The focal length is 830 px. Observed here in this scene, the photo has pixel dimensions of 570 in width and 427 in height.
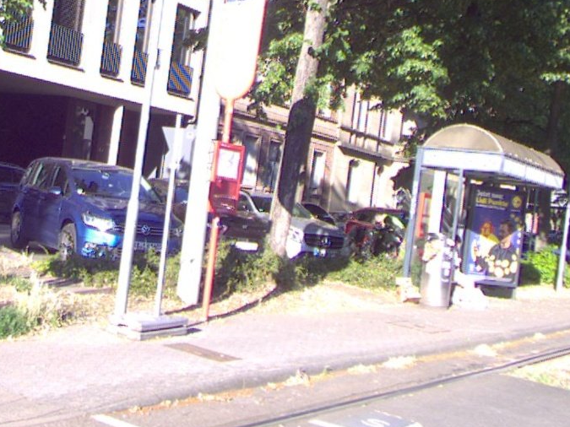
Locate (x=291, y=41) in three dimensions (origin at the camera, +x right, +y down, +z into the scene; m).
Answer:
(0.08, -3.14, 16.16)

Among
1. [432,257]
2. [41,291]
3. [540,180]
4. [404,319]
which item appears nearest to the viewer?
[41,291]

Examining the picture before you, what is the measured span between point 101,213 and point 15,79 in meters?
16.8

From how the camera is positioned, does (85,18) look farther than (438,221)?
Yes

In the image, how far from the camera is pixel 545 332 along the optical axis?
13.8m

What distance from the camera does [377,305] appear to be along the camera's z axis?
13.6 meters

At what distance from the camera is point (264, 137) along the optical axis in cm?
3768

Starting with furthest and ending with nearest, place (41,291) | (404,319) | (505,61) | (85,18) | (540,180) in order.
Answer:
(85,18)
(505,61)
(540,180)
(404,319)
(41,291)

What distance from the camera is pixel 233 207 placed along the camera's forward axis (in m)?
9.37

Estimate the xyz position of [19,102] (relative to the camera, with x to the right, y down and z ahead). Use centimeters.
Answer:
(-1036, -418, 3132)

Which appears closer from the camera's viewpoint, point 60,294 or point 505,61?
point 60,294

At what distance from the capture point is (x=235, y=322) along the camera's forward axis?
941cm

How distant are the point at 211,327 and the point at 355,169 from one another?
3906cm

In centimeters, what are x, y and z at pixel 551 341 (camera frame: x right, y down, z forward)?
(370, 176, 1342)

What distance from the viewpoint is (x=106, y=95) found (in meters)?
28.8

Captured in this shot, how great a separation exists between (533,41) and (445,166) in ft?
12.0

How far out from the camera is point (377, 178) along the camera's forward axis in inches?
2007

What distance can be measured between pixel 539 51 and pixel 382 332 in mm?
8679

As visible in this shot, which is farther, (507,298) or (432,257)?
(507,298)

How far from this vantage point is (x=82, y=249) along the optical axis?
11523mm

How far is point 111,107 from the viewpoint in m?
32.2

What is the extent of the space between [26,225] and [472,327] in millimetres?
7092

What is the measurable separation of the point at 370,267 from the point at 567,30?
5.58m
